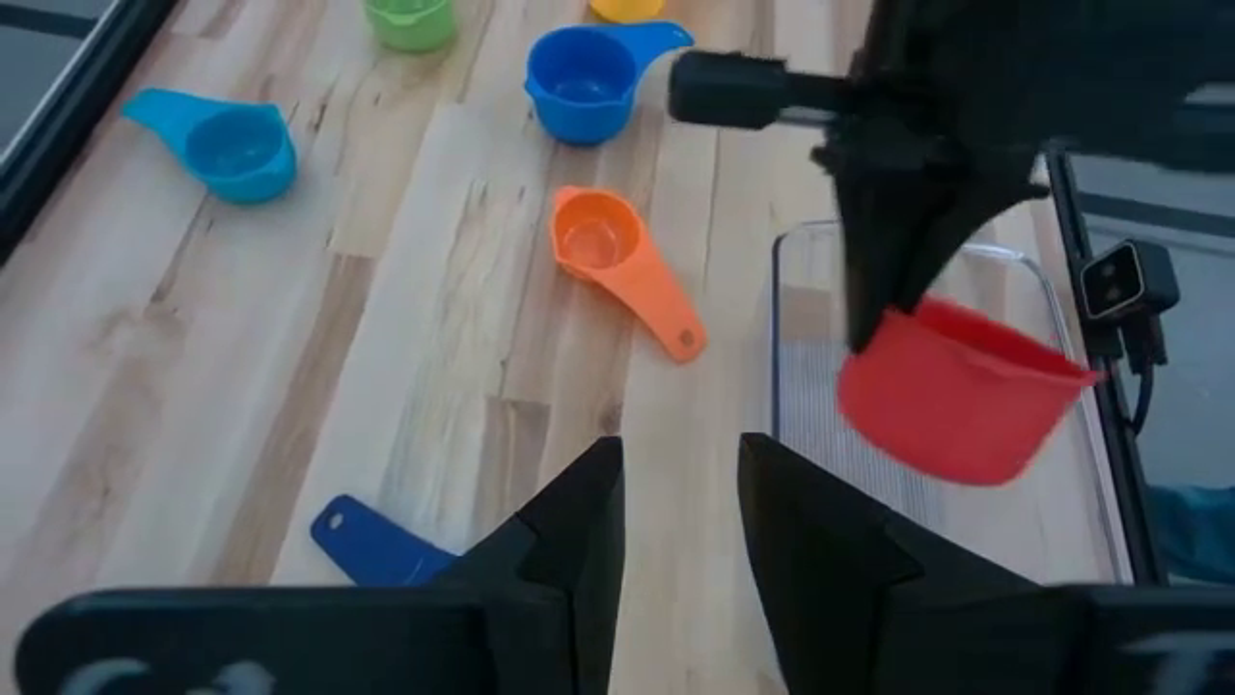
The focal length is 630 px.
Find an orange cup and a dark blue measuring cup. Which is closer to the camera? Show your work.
Orange cup: pixel (606, 253), depth ≈ 42.0 cm
Dark blue measuring cup: pixel (589, 58), depth ≈ 47.5 cm
Depths: 42.0 < 47.5
Closer: orange cup
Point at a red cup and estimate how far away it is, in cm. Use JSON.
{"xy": [958, 394], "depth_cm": 21.8}
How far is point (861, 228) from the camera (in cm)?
22.5
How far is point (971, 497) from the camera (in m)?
0.39
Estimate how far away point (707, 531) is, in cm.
36.4
